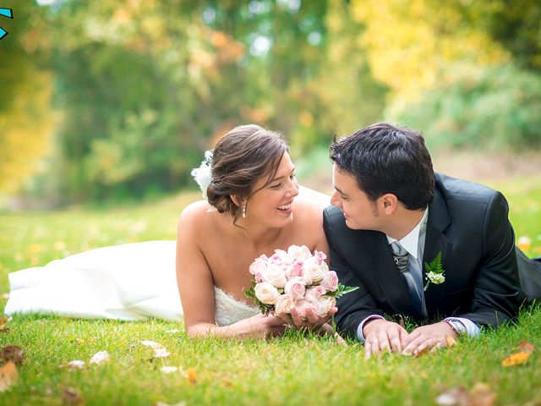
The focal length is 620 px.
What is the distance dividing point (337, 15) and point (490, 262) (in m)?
22.5

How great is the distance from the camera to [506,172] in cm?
1606

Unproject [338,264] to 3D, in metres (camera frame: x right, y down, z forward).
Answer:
(0.46, 0.41, 4.20)

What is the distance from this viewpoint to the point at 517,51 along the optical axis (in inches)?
700

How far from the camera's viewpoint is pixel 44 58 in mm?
30203

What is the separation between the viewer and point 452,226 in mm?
3879

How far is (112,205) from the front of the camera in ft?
99.6

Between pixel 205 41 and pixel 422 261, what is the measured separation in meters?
25.1

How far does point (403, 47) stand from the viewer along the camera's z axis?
19062 mm

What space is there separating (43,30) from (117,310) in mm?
26373

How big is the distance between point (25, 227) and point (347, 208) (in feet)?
43.9

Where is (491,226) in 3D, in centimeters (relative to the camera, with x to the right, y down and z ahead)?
(135, 14, 380)

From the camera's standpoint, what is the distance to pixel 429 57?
18.9m

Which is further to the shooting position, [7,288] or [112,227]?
[112,227]

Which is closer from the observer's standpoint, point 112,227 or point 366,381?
point 366,381

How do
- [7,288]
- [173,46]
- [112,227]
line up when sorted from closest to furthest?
[7,288] < [112,227] < [173,46]

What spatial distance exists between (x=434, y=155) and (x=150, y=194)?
1622 cm

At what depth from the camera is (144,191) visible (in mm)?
31078

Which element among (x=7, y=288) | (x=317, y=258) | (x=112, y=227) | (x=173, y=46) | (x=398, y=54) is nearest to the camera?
(x=317, y=258)

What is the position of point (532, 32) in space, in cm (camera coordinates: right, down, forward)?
(717, -465, 1700)

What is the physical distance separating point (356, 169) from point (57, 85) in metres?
32.0

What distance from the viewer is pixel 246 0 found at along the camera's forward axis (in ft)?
93.4

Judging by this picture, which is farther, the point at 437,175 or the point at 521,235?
the point at 521,235
